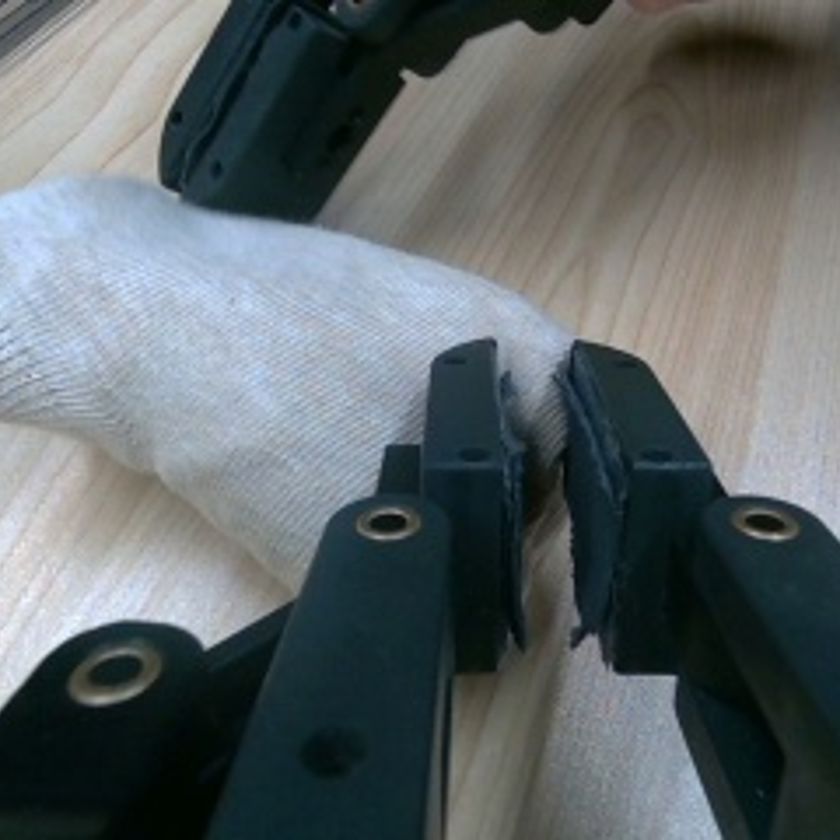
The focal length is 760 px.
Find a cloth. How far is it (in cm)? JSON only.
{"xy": [218, 341], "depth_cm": 10.1}
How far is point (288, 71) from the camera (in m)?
0.118
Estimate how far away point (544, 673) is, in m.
0.109
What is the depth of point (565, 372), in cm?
10.1
